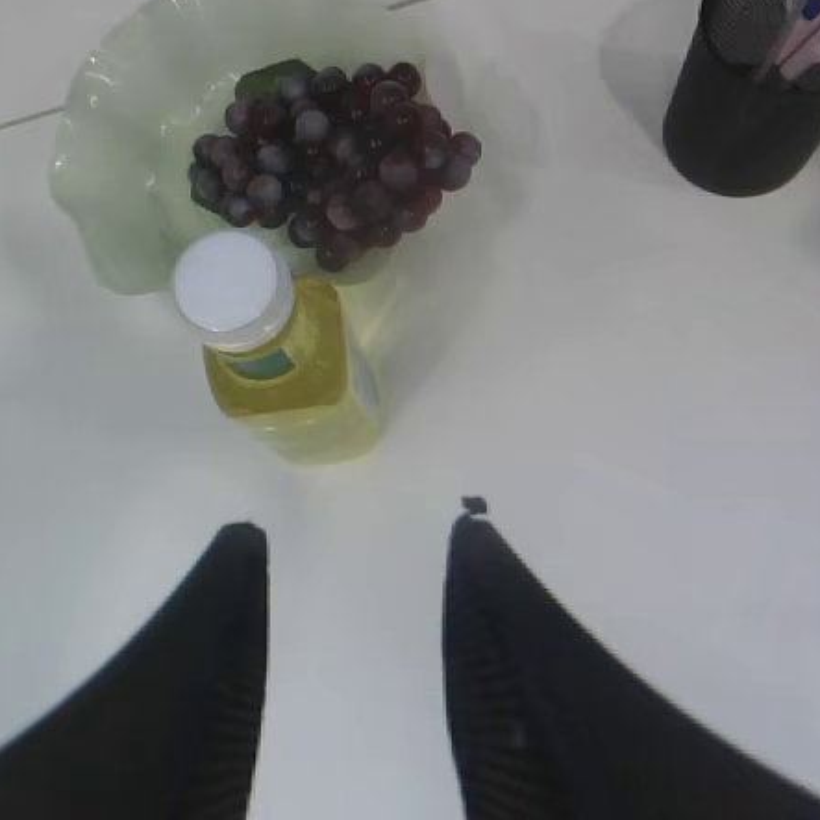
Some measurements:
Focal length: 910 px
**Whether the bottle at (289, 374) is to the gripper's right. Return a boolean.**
false

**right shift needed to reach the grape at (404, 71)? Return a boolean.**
true

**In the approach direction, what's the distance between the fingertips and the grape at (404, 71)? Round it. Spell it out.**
thirty-nine centimetres

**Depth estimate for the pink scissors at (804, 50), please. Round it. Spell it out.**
forty-four centimetres

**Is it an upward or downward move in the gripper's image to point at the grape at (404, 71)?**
up

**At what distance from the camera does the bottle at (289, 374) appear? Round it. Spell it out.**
thirty-six centimetres

